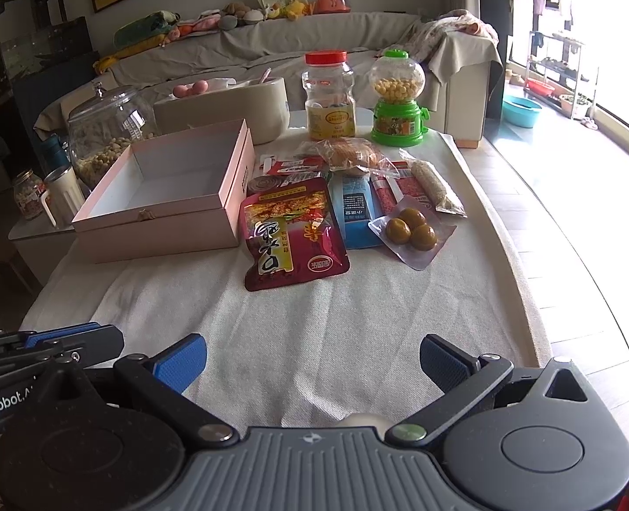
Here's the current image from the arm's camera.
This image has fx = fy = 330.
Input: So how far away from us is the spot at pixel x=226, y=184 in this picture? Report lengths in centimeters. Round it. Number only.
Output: 32
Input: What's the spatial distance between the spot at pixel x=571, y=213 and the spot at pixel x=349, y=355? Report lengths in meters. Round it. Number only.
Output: 1.47
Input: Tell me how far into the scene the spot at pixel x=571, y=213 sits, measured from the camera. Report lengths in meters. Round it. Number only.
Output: 1.13
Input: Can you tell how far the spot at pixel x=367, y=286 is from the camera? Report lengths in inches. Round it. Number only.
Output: 11
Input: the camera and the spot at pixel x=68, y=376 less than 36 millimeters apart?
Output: No.
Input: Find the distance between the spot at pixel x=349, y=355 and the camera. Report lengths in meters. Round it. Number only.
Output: 0.24
